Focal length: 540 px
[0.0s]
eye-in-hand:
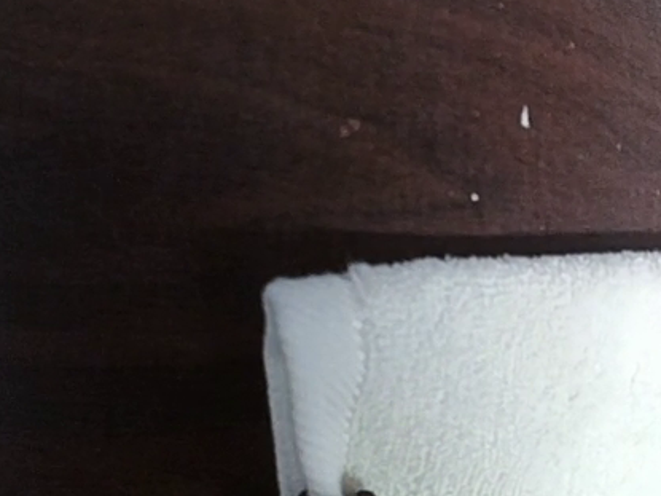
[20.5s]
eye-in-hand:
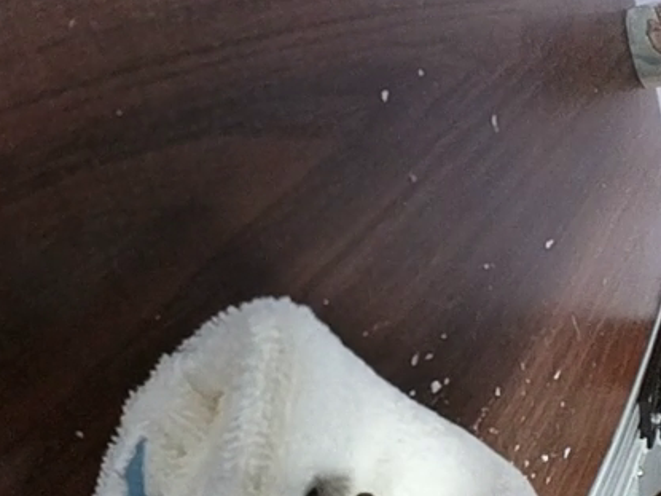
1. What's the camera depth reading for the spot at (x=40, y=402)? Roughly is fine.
83 mm
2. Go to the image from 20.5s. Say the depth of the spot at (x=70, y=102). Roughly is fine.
87 mm
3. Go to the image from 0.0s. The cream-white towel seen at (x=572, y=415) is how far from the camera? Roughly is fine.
108 mm
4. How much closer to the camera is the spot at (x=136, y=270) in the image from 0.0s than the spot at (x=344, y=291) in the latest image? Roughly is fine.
49 mm
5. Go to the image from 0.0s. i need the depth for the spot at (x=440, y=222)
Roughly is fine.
102 mm
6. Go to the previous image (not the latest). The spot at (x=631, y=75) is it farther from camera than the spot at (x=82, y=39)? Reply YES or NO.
YES
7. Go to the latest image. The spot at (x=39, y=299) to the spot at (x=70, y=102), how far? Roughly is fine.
35 mm
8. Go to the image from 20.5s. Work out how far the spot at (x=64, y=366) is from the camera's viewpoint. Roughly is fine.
86 mm
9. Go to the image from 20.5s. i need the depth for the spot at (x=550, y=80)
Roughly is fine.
242 mm
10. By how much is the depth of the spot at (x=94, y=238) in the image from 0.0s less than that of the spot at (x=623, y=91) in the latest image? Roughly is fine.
267 mm
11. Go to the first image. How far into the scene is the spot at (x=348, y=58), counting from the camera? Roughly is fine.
95 mm
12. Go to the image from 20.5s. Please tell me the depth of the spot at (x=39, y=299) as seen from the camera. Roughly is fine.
83 mm
